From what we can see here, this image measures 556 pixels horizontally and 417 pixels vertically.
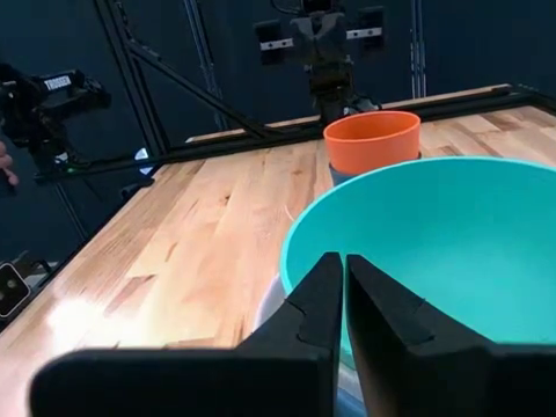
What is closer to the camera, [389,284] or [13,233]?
[389,284]

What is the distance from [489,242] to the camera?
20.1 cm

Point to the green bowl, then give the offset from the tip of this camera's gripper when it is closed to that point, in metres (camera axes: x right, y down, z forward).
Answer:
[494,249], offset (0.101, 0.004, 0.091)

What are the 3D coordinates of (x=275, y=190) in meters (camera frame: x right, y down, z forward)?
(-0.003, -0.027, 0.562)

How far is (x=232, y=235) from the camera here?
471 millimetres

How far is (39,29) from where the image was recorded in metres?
1.457

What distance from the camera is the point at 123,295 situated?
406mm

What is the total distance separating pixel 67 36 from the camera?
4.768 feet

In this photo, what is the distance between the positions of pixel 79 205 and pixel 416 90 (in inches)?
59.34

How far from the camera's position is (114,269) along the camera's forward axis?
459mm

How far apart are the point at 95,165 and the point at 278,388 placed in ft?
2.924

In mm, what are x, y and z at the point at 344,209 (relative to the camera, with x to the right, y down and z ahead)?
(37, 0, 205)

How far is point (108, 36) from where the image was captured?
26.27 inches

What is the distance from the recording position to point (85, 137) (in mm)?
1623

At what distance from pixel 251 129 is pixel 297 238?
0.616 metres

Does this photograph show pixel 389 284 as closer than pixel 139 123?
Yes

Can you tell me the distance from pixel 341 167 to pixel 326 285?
23.0 centimetres

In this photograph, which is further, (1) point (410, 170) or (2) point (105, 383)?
(1) point (410, 170)
